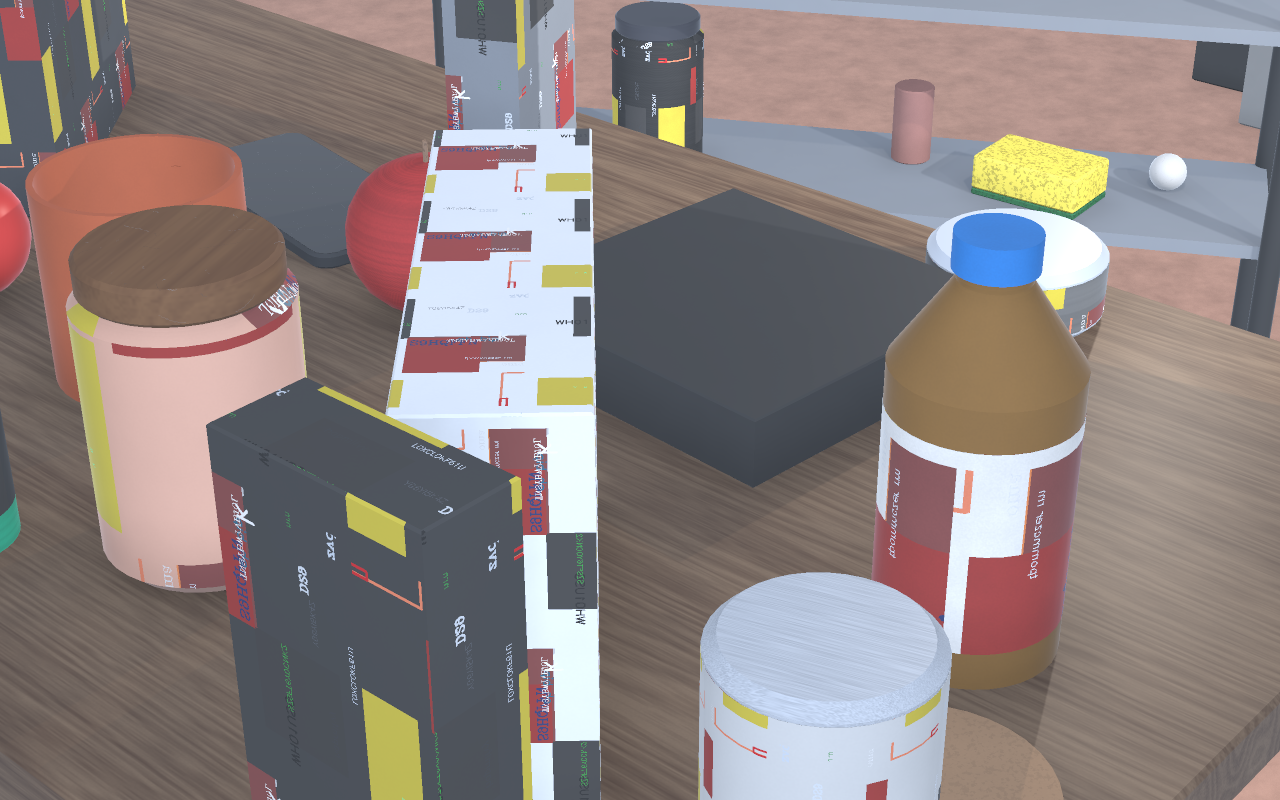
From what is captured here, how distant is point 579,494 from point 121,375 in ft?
0.740

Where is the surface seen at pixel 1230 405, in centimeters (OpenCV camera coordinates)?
(25.8, 0.2, 89.2)

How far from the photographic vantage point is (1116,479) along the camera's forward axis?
0.838 metres

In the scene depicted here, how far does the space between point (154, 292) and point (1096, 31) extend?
1.228 m

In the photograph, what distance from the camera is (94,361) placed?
72.5 cm

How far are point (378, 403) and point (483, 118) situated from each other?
0.176m

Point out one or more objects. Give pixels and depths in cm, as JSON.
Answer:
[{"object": "jar", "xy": [173, 368], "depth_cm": 71.6}]

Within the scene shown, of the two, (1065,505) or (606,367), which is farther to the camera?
(606,367)

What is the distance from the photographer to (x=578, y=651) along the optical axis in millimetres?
598

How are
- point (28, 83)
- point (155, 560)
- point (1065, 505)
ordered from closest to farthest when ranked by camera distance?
point (1065, 505), point (155, 560), point (28, 83)

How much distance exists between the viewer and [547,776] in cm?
62.0

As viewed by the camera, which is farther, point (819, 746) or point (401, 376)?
point (401, 376)

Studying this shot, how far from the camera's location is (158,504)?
0.744m

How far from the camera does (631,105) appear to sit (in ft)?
6.348

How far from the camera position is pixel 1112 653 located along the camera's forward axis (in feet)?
2.407

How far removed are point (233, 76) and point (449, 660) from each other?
81.7cm

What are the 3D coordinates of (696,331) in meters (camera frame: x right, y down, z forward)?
(0.024, -0.030, 0.885)

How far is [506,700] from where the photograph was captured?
535 millimetres
